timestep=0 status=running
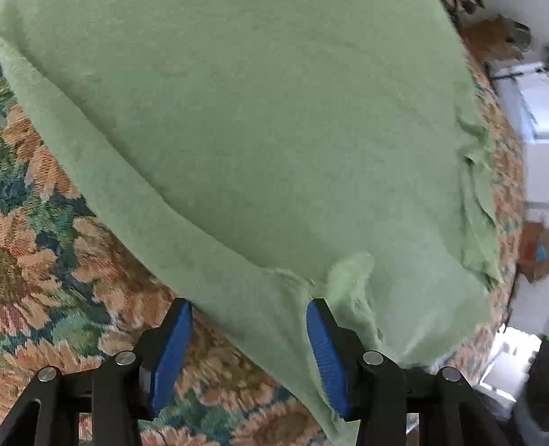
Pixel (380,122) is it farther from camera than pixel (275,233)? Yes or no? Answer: Yes.
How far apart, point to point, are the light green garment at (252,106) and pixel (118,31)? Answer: Taking depth into account, the light green garment at (252,106) and pixel (118,31) are 82 mm apart.
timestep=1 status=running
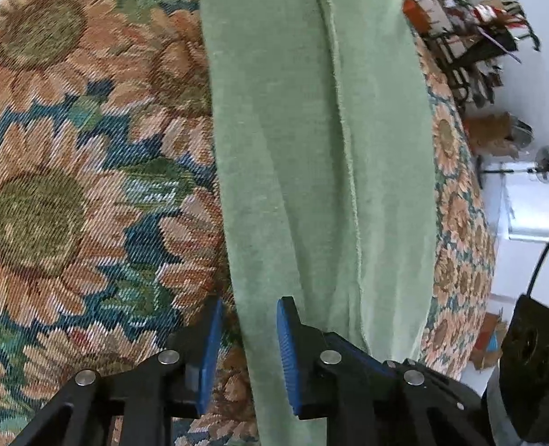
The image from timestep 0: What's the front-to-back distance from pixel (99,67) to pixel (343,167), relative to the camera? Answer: Behind pixel (99,67), at a greater camera distance, sits pixel (343,167), by 42 mm.
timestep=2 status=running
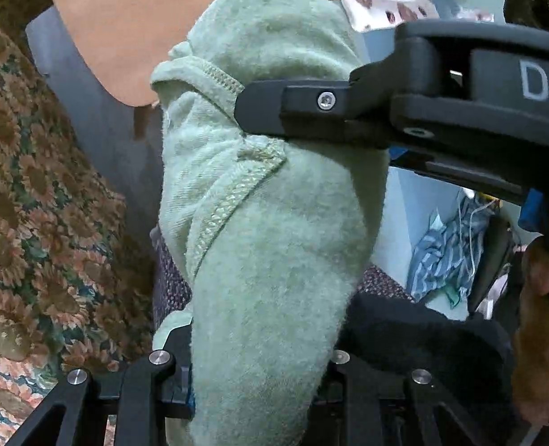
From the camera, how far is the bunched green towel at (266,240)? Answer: From the look of it, the bunched green towel at (266,240) is 73 mm from the camera.
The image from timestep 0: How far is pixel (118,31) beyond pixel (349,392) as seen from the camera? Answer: Pixel (118,31) is farther from the camera than pixel (349,392) by 32 mm.
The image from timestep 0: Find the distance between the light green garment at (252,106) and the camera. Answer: The light green garment at (252,106) lies at roughly 120 mm from the camera.
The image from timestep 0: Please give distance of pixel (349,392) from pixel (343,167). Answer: The distance from pixel (349,392) to pixel (343,167) is 104 mm.
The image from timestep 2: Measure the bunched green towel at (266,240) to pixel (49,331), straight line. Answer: The estimated distance from pixel (49,331) to the bunched green towel at (266,240) is 236 mm.
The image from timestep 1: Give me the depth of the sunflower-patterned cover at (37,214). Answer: In camera coordinates, the sunflower-patterned cover at (37,214) has a depth of 69 mm.
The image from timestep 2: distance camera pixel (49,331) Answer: Measured from the camera, pixel (49,331) is 169 mm away.
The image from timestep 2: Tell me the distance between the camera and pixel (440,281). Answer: Pixel (440,281) lies at roughly 703 mm from the camera.
